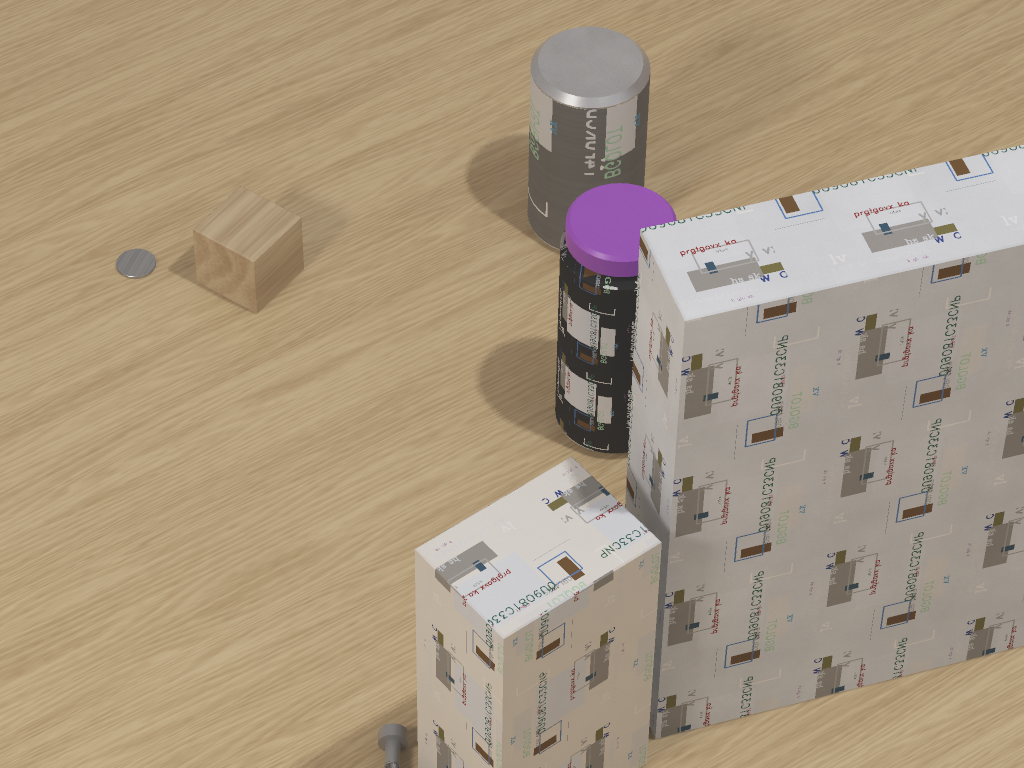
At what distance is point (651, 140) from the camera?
6.614 feet

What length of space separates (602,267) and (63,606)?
0.331 meters

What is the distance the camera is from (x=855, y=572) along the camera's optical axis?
1671mm

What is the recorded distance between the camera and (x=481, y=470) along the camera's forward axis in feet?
6.042

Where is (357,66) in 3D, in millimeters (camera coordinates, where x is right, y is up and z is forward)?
(-93, 191, 2056)

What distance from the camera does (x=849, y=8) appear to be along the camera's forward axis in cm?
209.7

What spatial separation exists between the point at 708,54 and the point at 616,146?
201 millimetres

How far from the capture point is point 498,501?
1598 mm

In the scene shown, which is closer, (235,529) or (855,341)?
(855,341)

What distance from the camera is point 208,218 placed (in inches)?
75.09

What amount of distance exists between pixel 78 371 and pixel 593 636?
421 mm

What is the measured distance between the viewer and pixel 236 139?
2.013 m

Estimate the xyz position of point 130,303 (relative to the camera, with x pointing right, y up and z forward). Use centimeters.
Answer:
(-21.4, 4.5, 192.2)

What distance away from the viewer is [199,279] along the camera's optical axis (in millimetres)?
1930

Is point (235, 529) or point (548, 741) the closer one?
point (548, 741)

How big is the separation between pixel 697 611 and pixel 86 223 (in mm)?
499

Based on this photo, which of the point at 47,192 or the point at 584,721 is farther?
the point at 47,192
